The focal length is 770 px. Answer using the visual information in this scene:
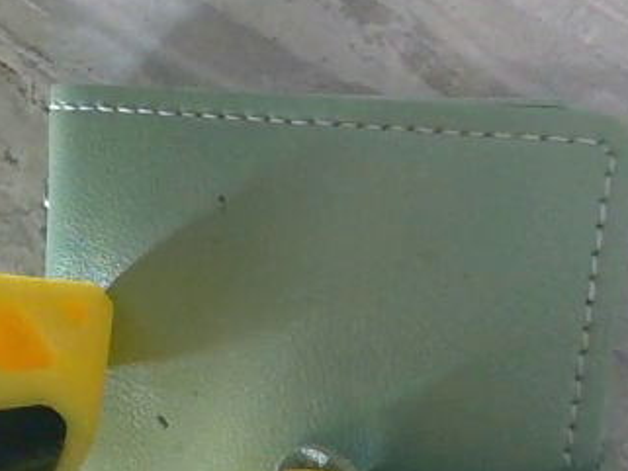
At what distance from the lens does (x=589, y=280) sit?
88 millimetres

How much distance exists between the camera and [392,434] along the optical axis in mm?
95

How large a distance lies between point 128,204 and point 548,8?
6.0cm

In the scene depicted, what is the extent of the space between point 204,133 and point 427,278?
0.109 feet

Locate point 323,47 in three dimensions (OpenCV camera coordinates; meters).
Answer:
(0.001, -0.026, 0.108)

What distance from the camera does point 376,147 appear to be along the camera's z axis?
9.1 centimetres

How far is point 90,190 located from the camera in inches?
4.02

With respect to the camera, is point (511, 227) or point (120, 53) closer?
point (511, 227)

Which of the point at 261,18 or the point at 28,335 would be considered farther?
the point at 261,18

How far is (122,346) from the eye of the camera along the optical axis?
0.103m

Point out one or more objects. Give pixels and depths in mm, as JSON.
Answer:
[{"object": "card holder", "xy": [374, 264], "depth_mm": 93}]

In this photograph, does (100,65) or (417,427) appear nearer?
(417,427)

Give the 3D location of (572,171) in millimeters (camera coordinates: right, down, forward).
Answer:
(29, -7, 87)

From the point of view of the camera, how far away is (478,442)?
0.093m

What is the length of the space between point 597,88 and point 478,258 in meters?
0.029

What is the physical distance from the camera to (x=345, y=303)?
0.094 meters

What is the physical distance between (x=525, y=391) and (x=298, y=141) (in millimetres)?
40

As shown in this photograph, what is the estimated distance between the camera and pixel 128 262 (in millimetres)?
101
